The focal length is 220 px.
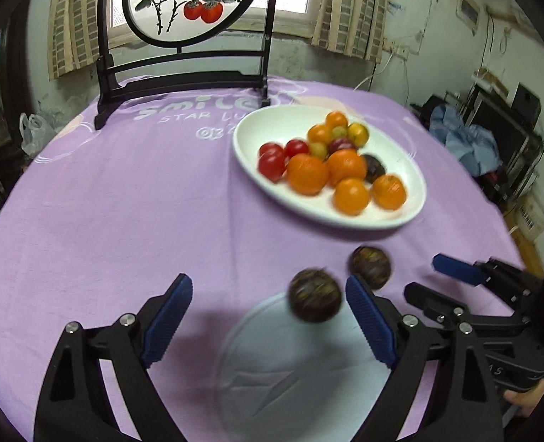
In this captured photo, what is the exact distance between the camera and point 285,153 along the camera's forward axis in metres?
0.239

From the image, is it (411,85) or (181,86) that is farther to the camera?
(411,85)

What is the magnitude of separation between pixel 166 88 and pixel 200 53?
0.331 feet

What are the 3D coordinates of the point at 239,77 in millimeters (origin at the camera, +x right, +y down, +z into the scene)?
(-64, -284, 362)

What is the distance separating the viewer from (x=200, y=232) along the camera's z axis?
184 millimetres

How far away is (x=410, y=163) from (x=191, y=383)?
356mm

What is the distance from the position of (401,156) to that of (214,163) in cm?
27.0

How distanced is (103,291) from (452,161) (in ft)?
2.040

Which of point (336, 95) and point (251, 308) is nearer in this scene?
point (251, 308)

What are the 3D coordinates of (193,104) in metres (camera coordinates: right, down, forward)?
(-0.146, -0.217, 0.347)

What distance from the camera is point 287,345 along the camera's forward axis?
0.448 feet

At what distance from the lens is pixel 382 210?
22.4 cm

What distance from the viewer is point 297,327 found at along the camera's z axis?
146 mm

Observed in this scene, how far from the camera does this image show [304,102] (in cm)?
38.1

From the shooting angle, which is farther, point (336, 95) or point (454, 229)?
point (336, 95)

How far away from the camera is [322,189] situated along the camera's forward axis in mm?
233

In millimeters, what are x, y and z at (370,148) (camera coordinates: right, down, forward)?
(161, -117, 315)

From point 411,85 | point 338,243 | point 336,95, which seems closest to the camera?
point 338,243

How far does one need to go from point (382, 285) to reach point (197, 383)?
0.160 metres

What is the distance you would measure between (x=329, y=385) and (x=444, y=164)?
17.29 inches

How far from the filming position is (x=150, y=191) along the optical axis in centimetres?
20.5

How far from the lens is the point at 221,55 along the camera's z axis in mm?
317

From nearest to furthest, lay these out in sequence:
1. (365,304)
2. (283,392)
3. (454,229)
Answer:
(365,304) < (283,392) < (454,229)
